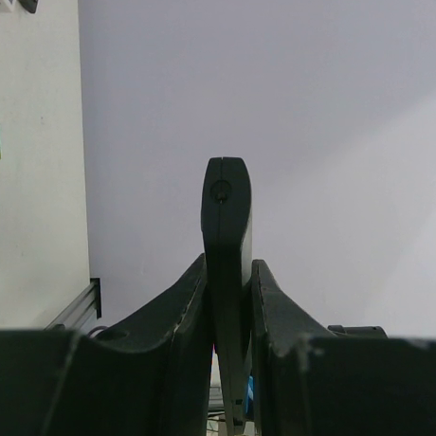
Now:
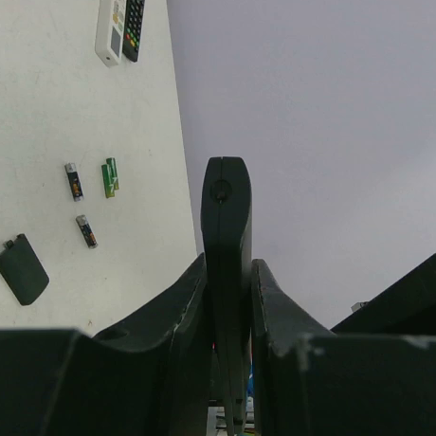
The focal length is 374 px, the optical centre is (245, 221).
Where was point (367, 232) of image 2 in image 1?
[263, 229]
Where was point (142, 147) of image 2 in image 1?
[33, 114]
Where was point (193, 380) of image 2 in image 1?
on the gripper
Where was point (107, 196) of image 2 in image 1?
out of view
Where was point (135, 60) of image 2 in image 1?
[32, 11]
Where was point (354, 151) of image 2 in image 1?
[260, 150]
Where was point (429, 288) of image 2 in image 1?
moved
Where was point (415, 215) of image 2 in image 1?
[308, 217]
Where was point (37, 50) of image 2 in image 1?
out of view
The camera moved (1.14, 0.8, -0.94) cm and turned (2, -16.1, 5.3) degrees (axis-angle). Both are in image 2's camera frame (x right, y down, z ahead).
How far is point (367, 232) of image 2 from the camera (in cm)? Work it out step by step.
Match in image 1: (263, 229)
Lens distortion: small
With the camera's turn undone = (263, 229) rotated by (-2, 16.1, -5.3) degrees = (374, 236)
Shift in x = 374 - 367 = 7 px, too small to triangulate
Depth ≈ 80.6 cm
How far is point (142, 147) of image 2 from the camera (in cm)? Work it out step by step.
Match in image 1: (33, 114)
Lens distortion: small
With the camera's turn undone = (33, 114) rotated by (-2, 16.1, -5.3) degrees = (150, 152)
Shift in x = 150 - 142 = 8 px, too small to triangulate
Depth ≈ 61.0 cm
